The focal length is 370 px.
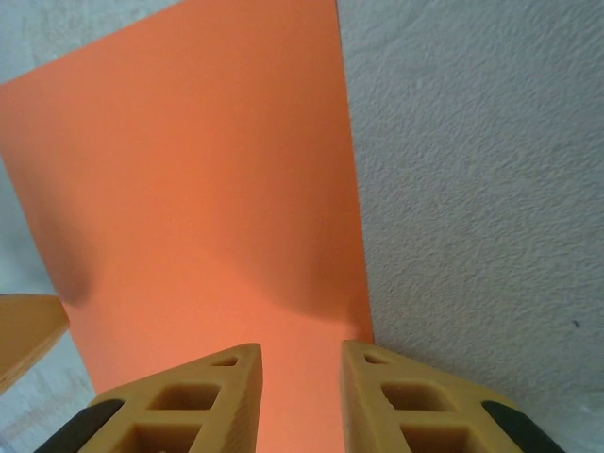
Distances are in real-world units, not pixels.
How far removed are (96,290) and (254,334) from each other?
0.101m

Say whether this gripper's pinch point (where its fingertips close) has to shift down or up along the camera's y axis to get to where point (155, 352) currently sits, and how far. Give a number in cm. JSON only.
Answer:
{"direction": "down", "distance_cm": 2.3}

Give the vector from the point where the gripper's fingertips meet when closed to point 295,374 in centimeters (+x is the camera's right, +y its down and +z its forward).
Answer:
(-0.2, 1.2, 2.0)

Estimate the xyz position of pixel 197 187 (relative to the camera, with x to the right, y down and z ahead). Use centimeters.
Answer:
(-3.0, -1.1, 10.9)

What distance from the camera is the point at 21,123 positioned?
0.160 metres

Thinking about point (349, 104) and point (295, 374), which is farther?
point (295, 374)

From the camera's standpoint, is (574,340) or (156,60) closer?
(574,340)

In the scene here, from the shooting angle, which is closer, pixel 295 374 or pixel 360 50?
pixel 360 50

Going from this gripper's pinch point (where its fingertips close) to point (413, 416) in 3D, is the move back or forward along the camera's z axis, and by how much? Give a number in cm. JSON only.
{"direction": "back", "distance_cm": 3.4}

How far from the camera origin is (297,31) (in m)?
0.075

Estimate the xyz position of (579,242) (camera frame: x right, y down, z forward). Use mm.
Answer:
(46, 3, 61)

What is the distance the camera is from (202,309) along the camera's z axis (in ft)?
0.428

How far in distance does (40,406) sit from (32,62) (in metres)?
0.333

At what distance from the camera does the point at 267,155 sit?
0.091 meters

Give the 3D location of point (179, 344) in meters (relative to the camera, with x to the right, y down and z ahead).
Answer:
(-0.048, 0.049, 0.149)

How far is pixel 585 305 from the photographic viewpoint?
0.063 metres

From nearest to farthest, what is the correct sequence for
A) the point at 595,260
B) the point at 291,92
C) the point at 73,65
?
the point at 595,260 → the point at 291,92 → the point at 73,65

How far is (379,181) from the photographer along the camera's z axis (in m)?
0.077

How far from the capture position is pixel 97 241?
0.158 meters

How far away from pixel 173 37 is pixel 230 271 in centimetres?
6.6

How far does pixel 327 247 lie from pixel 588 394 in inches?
2.26

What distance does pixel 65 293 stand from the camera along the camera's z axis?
0.202m

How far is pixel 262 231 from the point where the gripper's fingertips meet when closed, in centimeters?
3.4

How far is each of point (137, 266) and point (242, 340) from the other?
55mm

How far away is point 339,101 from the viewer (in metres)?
0.076

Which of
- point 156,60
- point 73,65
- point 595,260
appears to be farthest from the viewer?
point 73,65

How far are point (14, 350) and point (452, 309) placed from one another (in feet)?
0.534
